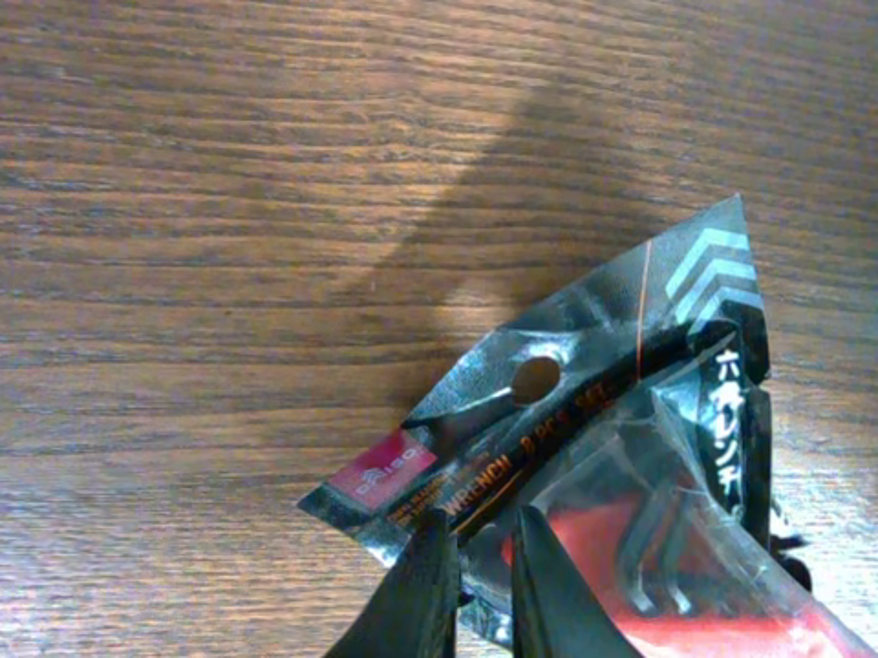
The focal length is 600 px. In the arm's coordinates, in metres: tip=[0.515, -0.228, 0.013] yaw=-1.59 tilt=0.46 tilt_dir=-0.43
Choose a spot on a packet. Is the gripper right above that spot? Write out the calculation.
Packet: pixel (630, 448)
Where the gripper would land: (470, 517)
Gap right in the picture: about 0.027 m
Gap up in the picture: about 0.014 m
Picture right, in the arm's axes = (cos(yaw), sin(yaw)) = (cos(-1.59), sin(-1.59)) = (-0.019, -1.000)
Picture up, in the arm's axes = (-sin(yaw), cos(yaw)) = (1.000, -0.019)
Move = gap right * picture right + gap up * picture up = 0.027 * (-0.019, -1.000) + 0.014 * (1.000, -0.019) = (0.013, -0.027) m
Target = tip + move = (0.515, -0.228) + (0.013, -0.027) = (0.528, -0.255) m
Length of the move = sqrt(0.013^2 + (-0.027)^2) = 0.030 m
Lined up (within 0.02 m)? 0.030 >= 0.02, so no
